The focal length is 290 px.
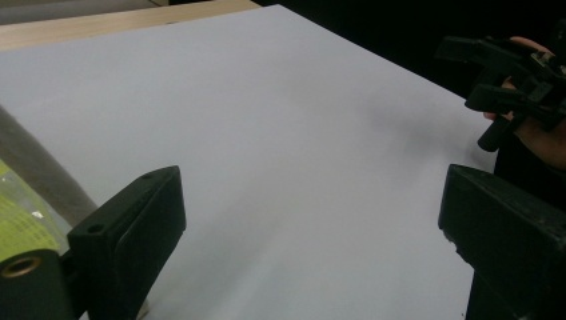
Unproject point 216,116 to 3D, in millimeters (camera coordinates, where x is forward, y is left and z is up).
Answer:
(314, 71, 47)

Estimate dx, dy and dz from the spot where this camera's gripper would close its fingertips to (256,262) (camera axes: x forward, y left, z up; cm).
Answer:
(10.0, 2.9, -6.9)

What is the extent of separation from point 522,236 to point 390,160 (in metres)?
0.286

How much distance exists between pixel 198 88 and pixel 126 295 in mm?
308

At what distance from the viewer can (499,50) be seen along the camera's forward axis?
0.991ft

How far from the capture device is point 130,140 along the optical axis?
0.261 meters

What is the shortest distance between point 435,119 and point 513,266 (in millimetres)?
421

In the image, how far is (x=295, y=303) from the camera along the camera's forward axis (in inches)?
7.77

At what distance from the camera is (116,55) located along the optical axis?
1.141ft

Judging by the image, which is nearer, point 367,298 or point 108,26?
point 367,298

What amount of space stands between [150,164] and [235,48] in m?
0.260

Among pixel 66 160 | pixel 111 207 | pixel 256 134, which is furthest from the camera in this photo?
pixel 256 134

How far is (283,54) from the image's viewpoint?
1.521 feet

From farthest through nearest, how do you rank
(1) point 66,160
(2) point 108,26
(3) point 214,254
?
(2) point 108,26 → (1) point 66,160 → (3) point 214,254

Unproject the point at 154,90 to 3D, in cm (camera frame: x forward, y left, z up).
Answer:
(31.9, 14.2, 7.7)

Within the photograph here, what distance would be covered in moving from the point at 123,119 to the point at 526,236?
303 millimetres

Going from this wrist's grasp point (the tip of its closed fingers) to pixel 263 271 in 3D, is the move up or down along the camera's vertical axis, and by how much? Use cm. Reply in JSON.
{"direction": "down", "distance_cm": 7.4}

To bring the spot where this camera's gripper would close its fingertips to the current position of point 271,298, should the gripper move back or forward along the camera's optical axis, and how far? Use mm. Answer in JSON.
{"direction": "forward", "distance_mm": 84}

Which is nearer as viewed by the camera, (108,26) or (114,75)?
(114,75)

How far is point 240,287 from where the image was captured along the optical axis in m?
0.196

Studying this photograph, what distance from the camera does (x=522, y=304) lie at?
6.1cm

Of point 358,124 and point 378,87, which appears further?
point 378,87

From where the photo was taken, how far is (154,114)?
0.293 metres

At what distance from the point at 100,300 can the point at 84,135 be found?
23.9cm

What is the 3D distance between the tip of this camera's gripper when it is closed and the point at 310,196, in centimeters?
16.0

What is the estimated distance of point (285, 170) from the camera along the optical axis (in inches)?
11.19

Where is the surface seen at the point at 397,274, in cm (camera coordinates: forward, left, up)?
(23.4, -9.4, -9.3)
